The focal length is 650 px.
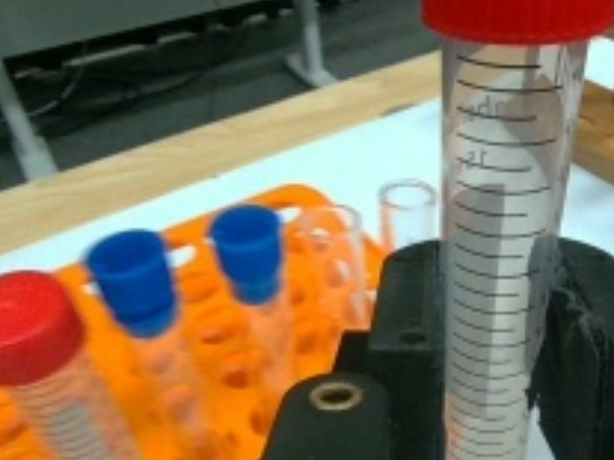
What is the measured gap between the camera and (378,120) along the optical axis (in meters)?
0.421

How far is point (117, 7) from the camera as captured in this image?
5.358 feet

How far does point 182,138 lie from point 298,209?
220 mm

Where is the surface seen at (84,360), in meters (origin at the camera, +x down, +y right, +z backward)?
(0.027, -0.044, -0.139)

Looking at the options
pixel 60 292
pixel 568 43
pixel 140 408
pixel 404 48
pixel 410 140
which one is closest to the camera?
pixel 568 43

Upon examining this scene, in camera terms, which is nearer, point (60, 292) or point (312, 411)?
point (312, 411)

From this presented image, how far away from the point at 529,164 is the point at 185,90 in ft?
6.378

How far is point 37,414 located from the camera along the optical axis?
0.138 meters

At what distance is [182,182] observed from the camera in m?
0.424

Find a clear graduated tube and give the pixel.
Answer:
[502, 286]

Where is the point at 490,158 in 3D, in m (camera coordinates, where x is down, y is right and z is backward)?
(-0.008, 0.019, -0.066)

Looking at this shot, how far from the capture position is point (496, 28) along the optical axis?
57 mm

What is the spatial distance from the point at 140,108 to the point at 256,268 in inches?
71.10

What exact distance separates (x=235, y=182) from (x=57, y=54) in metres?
1.849

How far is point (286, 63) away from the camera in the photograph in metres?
1.994

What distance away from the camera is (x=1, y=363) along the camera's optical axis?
126 mm

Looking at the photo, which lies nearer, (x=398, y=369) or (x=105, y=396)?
(x=398, y=369)

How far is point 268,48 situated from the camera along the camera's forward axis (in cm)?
212.7
